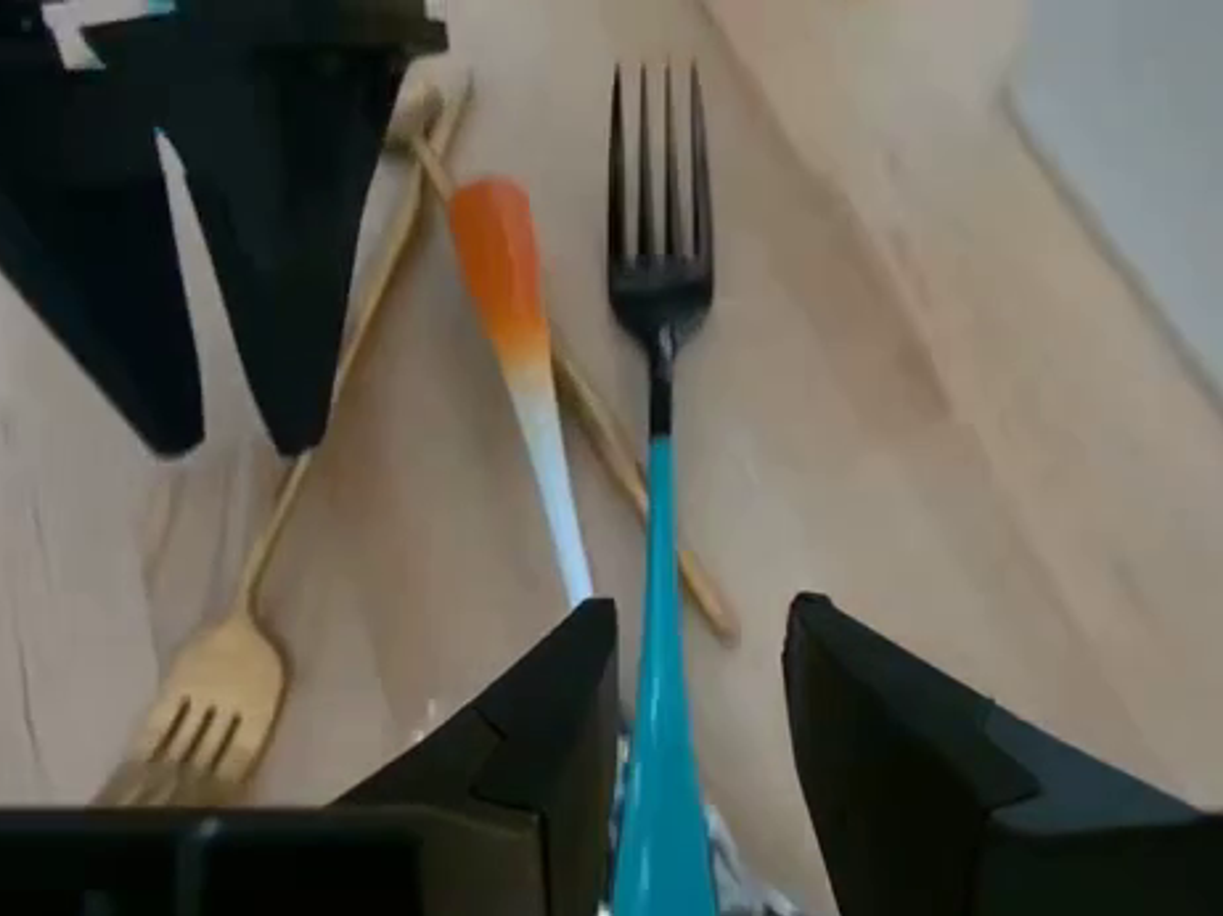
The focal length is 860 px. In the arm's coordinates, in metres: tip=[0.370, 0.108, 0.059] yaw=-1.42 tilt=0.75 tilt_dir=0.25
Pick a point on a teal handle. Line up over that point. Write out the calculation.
Teal handle: at (663, 872)
Spot straight below the gripper: (715, 704)
Gap right in the picture ≈ -0.011 m
Gap up in the picture ≈ -0.031 m
Picture right, in the arm's axes = (cos(yaw), sin(yaw)) = (cos(-1.42), sin(-1.42)) = (0.150, -0.989)
Picture up, in the arm's axes = (-sin(yaw), cos(yaw)) = (0.989, 0.150)
Move = gap right * picture right + gap up * picture up = -0.011 * (0.150, -0.989) + (-0.031) * (0.989, 0.150) = (-0.032, 0.006) m
New position = tip + move = (0.370, 0.108) + (-0.032, 0.006) = (0.338, 0.114) m
Length of the move = sqrt((-0.032)^2 + 0.006^2) = 0.033 m
Lined up before moving (within 0.02 m)? 0.033 >= 0.02, so no
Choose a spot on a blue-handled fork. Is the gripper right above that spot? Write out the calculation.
Blue-handled fork: at (663, 276)
Spot straight below the gripper: (715, 704)
Gap right in the picture ≈ -0.009 m
Gap up in the picture ≈ 0.101 m
Picture right, in the arm's axes = (cos(yaw), sin(yaw)) = (cos(-1.42), sin(-1.42)) = (0.150, -0.989)
Picture up, in the arm's axes = (-sin(yaw), cos(yaw)) = (0.989, 0.150)
Move = gap right * picture right + gap up * picture up = -0.009 * (0.150, -0.989) + 0.101 * (0.989, 0.150) = (0.099, 0.024) m
New position = tip + move = (0.370, 0.108) + (0.099, 0.024) = (0.469, 0.132) m
Length of the move = sqrt(0.099^2 + 0.024^2) = 0.102 m
Lined up (within 0.02 m)? 0.102 >= 0.02, so no
